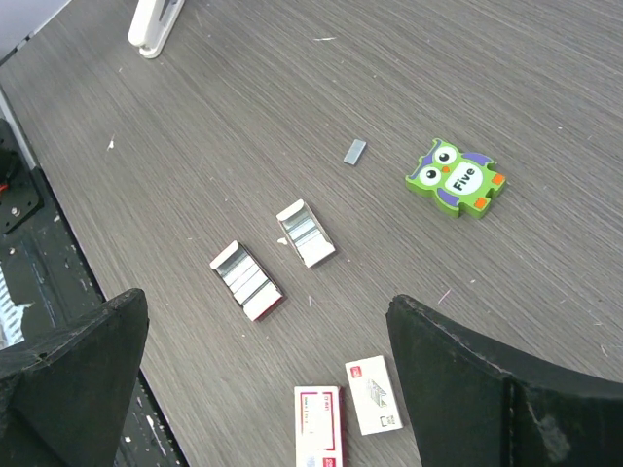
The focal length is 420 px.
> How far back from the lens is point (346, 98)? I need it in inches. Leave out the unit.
17.3
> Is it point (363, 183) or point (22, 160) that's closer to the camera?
point (363, 183)
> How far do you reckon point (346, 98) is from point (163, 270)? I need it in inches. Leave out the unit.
10.3
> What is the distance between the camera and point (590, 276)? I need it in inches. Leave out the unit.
13.2
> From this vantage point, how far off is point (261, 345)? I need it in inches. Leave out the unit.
15.0
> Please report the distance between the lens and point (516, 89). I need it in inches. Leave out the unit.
15.6
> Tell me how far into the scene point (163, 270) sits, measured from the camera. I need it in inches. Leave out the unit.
17.0
